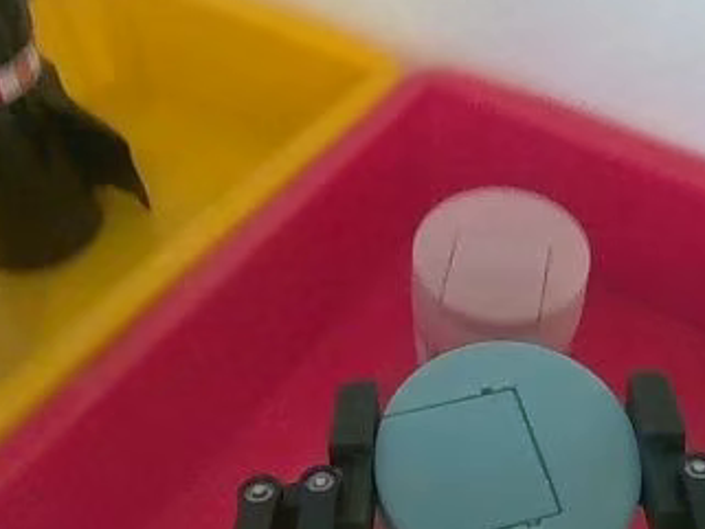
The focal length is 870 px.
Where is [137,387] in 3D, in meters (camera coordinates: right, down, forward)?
(-0.057, 0.033, 0.243)

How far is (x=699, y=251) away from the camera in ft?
0.931

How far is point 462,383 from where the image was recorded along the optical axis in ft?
0.491

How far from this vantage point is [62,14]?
398mm

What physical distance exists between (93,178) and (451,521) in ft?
0.828

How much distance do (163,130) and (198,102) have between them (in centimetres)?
2.0

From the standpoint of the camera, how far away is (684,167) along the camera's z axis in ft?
0.914

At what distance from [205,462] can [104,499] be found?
0.140ft

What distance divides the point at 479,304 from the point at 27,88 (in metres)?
0.171

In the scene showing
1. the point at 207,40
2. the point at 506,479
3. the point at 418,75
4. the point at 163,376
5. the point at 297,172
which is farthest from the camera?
the point at 207,40

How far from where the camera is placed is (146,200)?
0.365 meters

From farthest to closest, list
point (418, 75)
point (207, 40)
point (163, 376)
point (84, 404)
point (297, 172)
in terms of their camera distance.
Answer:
point (207, 40) > point (418, 75) > point (297, 172) > point (163, 376) > point (84, 404)

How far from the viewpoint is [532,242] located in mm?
238

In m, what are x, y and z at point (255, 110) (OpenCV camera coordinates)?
(-0.041, -0.067, 0.379)

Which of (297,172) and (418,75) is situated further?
(418,75)

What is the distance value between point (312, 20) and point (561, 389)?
23.9 centimetres

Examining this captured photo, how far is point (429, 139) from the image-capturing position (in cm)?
32.3

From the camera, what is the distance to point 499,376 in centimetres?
14.9

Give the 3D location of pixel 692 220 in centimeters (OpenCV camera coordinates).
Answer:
(11.4, -1.5, 27.8)

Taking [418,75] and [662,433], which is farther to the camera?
[418,75]

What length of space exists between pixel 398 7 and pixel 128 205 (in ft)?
0.452

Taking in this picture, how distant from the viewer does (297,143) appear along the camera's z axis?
0.960 feet

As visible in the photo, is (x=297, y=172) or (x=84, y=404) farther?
(x=297, y=172)
